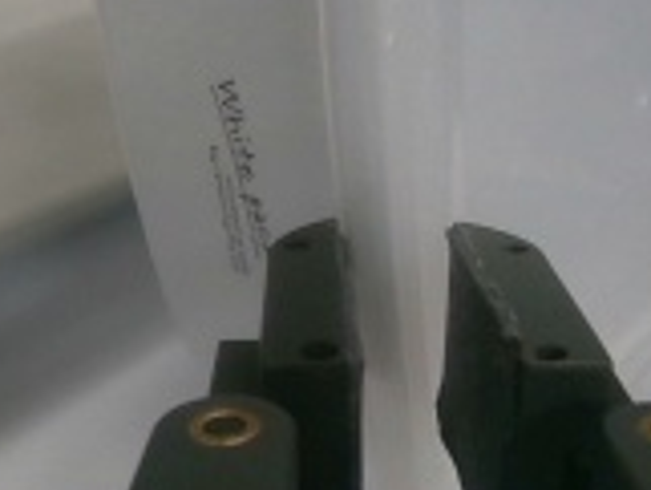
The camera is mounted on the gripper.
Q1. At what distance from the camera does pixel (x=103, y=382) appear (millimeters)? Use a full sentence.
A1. The range from the camera to pixel (x=103, y=382) is 201 mm.

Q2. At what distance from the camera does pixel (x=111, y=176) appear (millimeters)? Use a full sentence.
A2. From where the picture was taken, pixel (x=111, y=176) is about 221 mm away.

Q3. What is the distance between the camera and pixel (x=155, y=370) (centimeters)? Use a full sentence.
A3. Measured from the camera, pixel (x=155, y=370) is 20.7 cm away.

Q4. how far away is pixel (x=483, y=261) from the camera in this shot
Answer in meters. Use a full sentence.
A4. The depth of pixel (x=483, y=261) is 0.101 m.

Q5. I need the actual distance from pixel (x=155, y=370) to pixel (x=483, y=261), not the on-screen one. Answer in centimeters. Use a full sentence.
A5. From pixel (x=155, y=370) to pixel (x=483, y=261) it is 12.5 cm.

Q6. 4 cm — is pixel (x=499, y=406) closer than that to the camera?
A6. no

